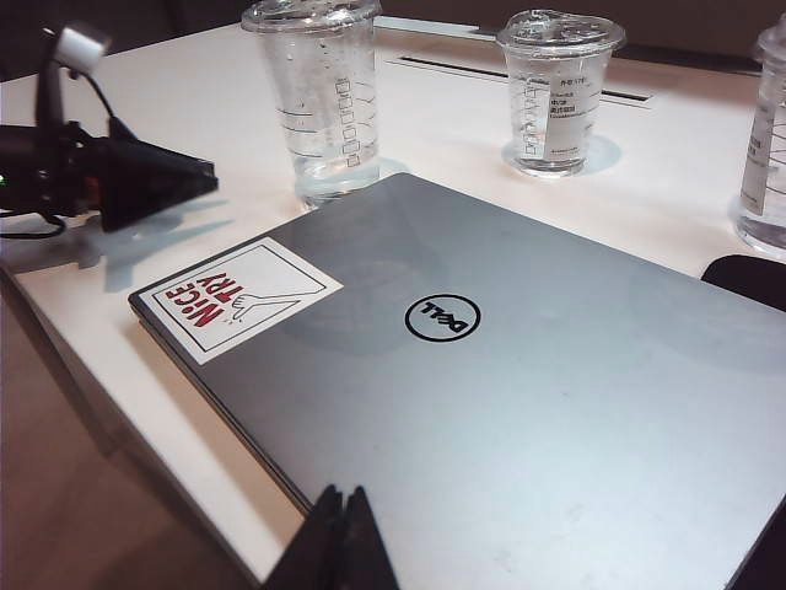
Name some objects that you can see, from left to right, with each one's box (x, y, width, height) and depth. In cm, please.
- gray laptop: [130, 175, 656, 415]; 24.2 cm
- clear plastic cup: [242, 0, 139, 208]; 36.5 cm
- clear plastic cup: [496, 10, 129, 167]; 39.9 cm

